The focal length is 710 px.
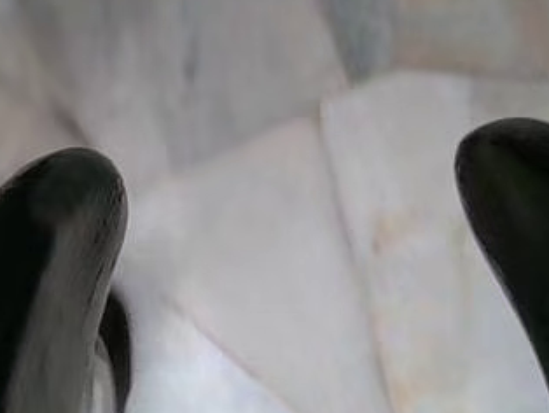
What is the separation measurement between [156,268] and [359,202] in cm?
19.7

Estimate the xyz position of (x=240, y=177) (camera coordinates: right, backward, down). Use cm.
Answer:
(-3.2, -65.1, -2.6)

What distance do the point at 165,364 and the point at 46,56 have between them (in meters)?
0.298

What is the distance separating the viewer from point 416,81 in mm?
686

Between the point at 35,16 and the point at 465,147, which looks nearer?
the point at 465,147

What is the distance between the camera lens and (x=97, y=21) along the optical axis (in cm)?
63.4

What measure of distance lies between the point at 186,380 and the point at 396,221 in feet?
0.792

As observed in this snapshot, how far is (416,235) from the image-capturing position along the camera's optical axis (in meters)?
0.678

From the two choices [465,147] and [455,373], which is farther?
[455,373]

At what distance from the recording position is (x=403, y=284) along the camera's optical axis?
673 millimetres

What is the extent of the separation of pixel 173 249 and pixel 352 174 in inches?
7.05

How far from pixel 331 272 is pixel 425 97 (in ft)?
0.617

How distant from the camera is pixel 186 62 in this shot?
0.648 m

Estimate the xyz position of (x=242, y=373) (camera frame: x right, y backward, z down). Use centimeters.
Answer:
(-3.0, -64.1, 15.0)

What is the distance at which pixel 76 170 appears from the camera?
0.294ft

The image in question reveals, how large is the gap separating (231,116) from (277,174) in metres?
0.068

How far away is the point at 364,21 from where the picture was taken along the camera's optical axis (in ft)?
2.228

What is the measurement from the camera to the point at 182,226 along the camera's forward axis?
63.9 cm

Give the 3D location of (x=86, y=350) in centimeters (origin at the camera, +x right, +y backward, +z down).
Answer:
(-2.3, -8.5, 1.8)

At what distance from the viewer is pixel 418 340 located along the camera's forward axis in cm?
67.2

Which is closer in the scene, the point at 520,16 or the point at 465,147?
the point at 465,147
